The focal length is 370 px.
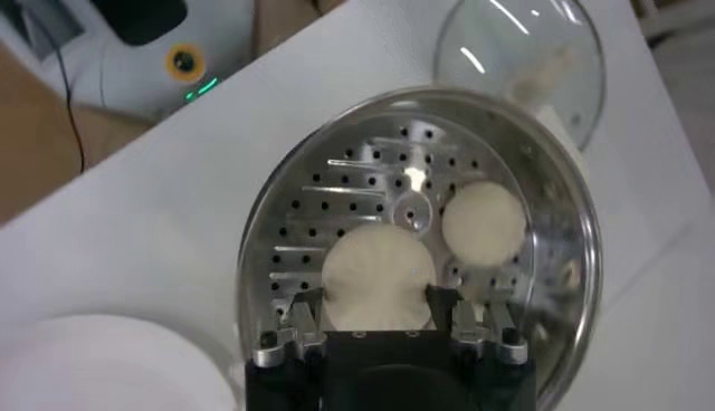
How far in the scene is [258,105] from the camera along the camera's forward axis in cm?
43.8

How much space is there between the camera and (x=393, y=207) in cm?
33.6

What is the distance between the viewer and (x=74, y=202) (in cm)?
39.3

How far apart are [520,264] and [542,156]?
0.366 ft

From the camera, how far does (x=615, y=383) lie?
0.610 m

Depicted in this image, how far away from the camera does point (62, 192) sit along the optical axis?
0.390 metres

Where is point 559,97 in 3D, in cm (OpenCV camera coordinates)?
(30.1, -17.4, 55.3)

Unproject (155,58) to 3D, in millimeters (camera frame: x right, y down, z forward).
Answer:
(-470, -353, 838)

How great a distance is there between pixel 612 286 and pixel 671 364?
0.646 ft

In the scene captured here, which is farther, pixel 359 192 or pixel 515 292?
pixel 515 292

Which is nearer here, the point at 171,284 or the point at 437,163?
the point at 437,163

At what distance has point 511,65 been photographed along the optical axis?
0.525m

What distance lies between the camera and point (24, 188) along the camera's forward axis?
1.040 m

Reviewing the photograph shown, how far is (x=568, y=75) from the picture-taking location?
1.817 feet

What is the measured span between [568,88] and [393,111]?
390mm

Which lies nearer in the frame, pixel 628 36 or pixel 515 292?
pixel 515 292

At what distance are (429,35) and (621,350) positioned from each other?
592 millimetres

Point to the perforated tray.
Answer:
(335, 190)
